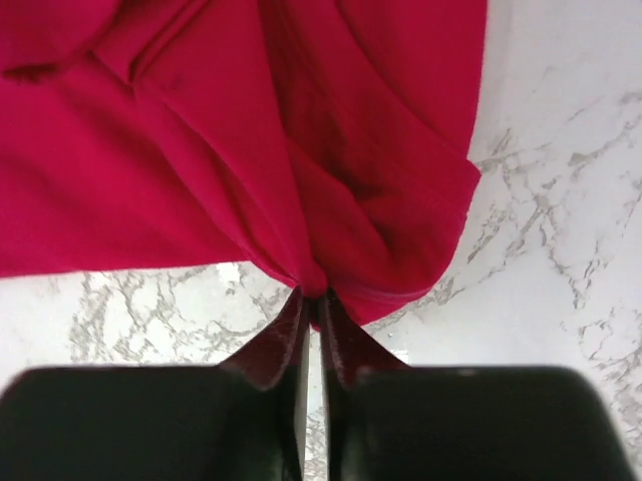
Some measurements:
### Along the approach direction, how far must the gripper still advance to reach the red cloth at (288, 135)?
4.2 centimeters

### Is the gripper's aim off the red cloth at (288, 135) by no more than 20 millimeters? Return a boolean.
false

